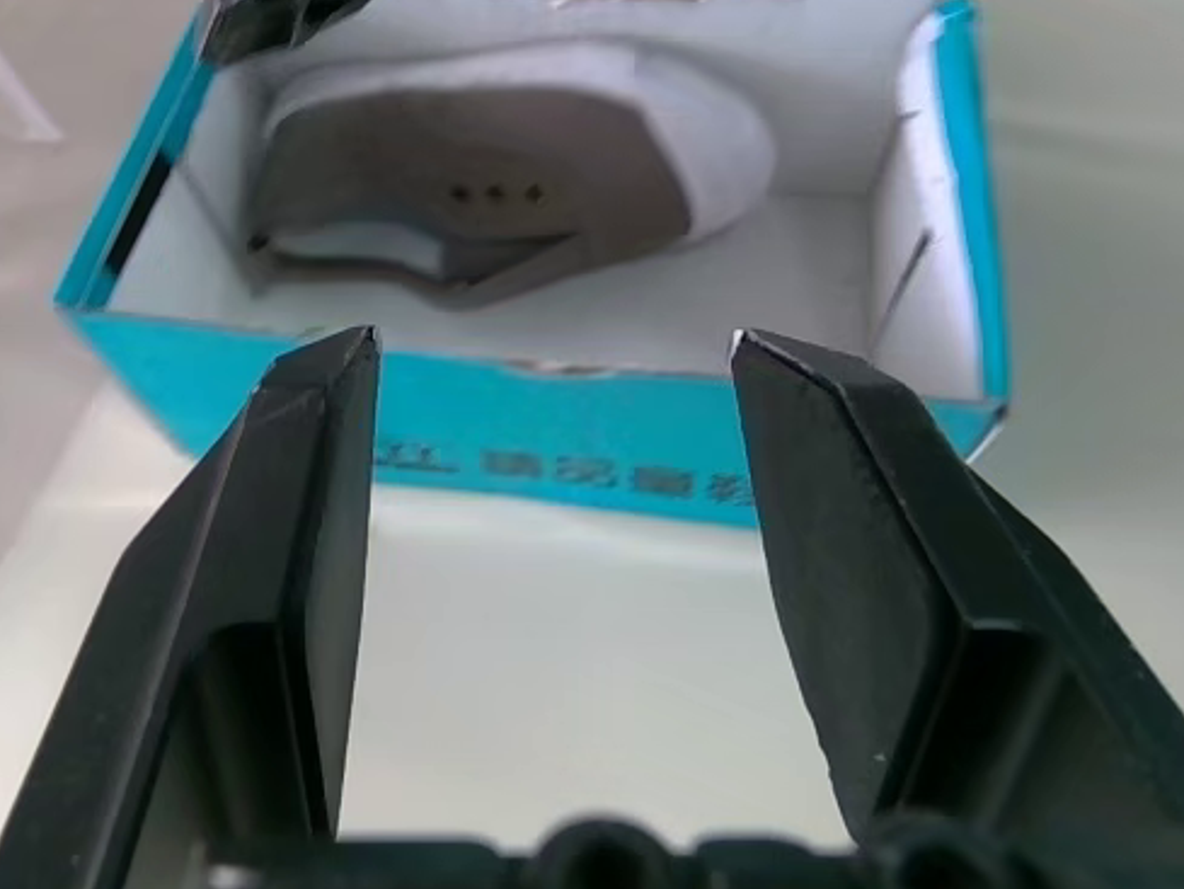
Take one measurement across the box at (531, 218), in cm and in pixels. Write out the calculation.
Real size ≈ 21.5 cm
Endpoints: (86, 233), (991, 203)
Size in the image = √((991 − 86)² + (233 − 203)²) = 905 px
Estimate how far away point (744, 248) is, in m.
0.29
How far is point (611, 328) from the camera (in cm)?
28.0
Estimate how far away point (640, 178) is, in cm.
25.9
